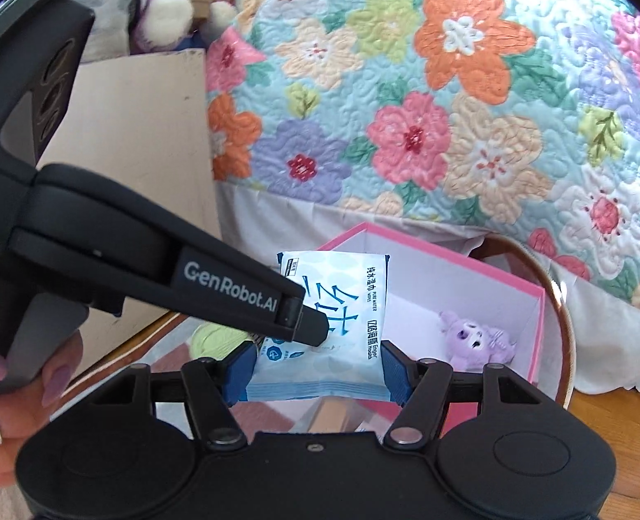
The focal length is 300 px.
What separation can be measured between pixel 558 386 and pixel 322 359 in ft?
1.238

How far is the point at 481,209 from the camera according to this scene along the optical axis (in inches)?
14.85

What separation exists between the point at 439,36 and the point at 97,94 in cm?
42.9

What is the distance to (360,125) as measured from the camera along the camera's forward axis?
46.0 centimetres

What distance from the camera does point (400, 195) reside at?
1.533ft

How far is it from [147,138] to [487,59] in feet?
1.406

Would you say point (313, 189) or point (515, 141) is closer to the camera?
point (515, 141)

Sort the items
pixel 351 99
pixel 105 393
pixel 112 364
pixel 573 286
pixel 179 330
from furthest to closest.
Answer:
pixel 351 99 > pixel 179 330 > pixel 112 364 > pixel 573 286 > pixel 105 393

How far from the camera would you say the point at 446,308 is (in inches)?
16.66

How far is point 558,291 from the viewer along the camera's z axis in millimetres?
310

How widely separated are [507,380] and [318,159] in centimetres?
45.2

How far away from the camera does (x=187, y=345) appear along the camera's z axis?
38.2cm

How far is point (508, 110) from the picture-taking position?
271mm

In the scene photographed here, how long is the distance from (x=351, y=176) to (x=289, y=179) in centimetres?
10.1

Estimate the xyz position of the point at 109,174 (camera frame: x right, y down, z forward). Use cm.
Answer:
(-25.7, -10.9, 30.0)

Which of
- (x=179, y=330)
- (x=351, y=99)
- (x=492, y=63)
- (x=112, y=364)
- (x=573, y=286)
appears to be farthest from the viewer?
(x=351, y=99)

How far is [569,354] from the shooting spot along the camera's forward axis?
0.291m

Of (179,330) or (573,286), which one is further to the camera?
(179,330)

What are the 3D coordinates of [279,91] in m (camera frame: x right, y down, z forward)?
(-0.063, -0.267, 0.427)

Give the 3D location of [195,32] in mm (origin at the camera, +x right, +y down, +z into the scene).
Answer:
(-255, -482, 470)

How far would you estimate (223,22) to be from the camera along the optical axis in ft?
1.453

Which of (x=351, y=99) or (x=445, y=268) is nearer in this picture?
(x=445, y=268)

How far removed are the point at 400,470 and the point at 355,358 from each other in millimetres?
84
